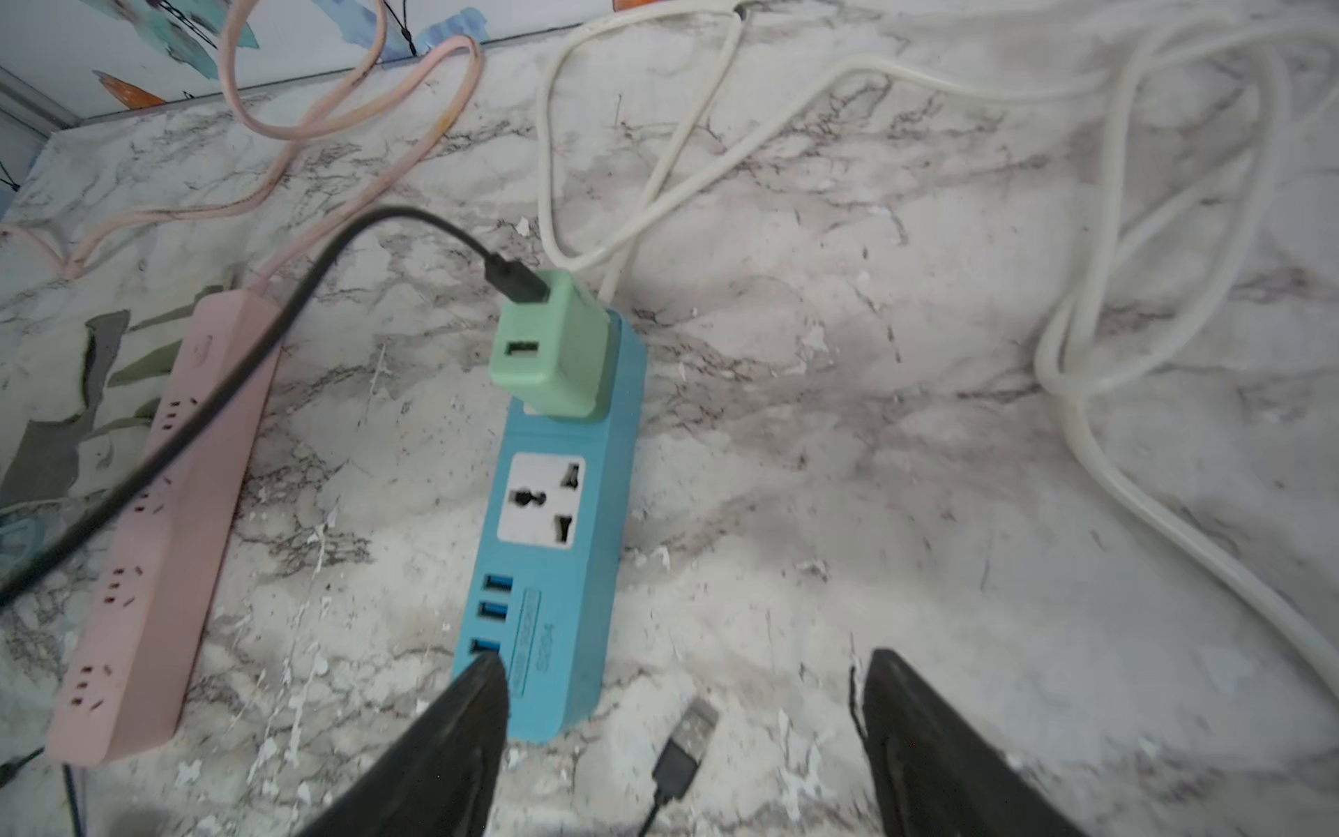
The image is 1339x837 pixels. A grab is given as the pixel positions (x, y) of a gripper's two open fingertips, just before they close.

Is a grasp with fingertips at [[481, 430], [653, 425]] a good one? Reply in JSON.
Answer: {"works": true}

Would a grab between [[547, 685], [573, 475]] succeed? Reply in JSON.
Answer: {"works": false, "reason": "too_narrow"}

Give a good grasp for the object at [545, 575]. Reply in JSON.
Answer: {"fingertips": [[481, 429], [645, 435]]}

